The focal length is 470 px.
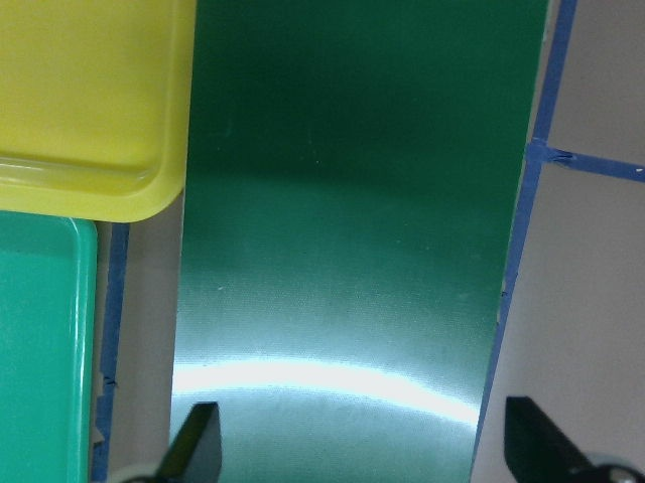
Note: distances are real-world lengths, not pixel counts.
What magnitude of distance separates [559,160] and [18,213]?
1.044 feet

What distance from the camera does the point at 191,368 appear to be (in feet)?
0.707

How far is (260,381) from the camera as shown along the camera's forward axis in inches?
8.63

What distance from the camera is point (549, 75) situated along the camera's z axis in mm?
274

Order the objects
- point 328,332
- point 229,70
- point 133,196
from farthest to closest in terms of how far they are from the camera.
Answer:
point 133,196 > point 328,332 > point 229,70

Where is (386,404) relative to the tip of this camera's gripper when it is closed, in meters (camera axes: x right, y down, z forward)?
(0.017, 0.020, 0.066)

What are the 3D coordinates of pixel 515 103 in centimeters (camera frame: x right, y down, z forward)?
(8.3, -6.0, 20.7)

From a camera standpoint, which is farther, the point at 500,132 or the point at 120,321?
the point at 120,321

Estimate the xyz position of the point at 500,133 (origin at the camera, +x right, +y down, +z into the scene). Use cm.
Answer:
(7.7, -4.7, 20.9)

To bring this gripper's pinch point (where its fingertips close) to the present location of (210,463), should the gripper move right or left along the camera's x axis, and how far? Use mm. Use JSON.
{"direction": "left", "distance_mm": 44}

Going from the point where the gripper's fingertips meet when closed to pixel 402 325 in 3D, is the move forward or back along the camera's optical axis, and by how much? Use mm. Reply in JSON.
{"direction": "forward", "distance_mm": 60}

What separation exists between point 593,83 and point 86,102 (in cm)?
29.3

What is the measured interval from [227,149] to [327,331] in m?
0.094

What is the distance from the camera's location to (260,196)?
0.676 feet

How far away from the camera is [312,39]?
19.8cm

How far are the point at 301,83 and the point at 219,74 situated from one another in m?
0.035

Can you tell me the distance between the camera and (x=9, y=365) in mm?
275

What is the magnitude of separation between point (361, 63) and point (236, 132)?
2.42 inches

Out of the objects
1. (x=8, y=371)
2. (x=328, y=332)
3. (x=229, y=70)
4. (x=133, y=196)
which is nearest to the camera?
(x=229, y=70)

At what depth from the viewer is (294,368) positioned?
21.9 centimetres

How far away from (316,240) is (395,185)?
0.142 ft

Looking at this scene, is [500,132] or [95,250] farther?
[95,250]

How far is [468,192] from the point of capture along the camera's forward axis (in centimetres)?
21.2

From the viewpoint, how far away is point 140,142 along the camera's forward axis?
26.2 cm

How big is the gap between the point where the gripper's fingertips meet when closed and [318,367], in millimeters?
62

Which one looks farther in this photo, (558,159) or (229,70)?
(558,159)

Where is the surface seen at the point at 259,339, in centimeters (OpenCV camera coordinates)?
(-3.2, 4.7, 21.6)
